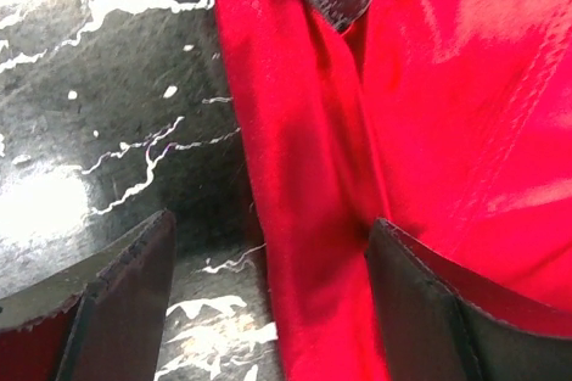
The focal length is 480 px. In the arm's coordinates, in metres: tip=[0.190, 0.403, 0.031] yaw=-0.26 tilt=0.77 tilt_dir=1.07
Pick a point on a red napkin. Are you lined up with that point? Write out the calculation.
Red napkin: at (478, 115)
Spot straight below the gripper: (263, 225)
Offset right in the image ≈ 0.072 m
Offset up in the image ≈ 0.035 m
Image right, in the arm's axes = (cos(yaw), sin(yaw)) = (cos(-0.26), sin(-0.26)) = (0.966, -0.257)
Image up, in the arm's axes = (-sin(yaw), cos(yaw)) = (0.257, 0.966)
Move = offset right × image right + offset up × image up = 0.072 × (0.966, -0.257) + 0.035 × (0.257, 0.966) = (0.079, 0.015) m
Target = tip + move = (0.190, 0.403) + (0.079, 0.015) = (0.269, 0.418) m
Distance to move = √(0.079² + 0.015²) = 0.080 m
Lined up (within 0.02 m)? 0.080 ≥ 0.02, so no
